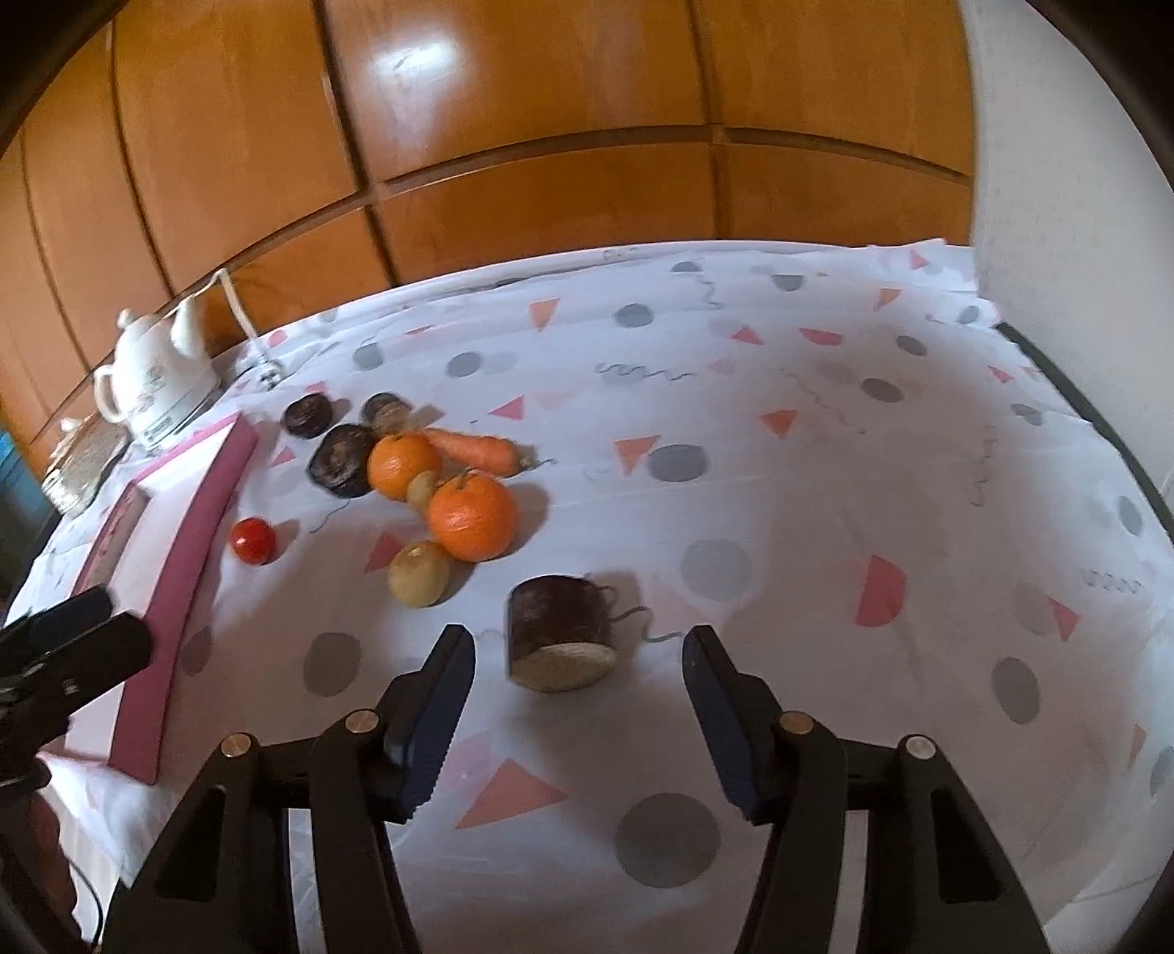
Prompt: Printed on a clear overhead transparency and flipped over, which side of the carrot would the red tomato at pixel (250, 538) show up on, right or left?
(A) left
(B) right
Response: B

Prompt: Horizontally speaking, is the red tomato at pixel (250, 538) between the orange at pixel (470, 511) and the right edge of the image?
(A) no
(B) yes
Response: A

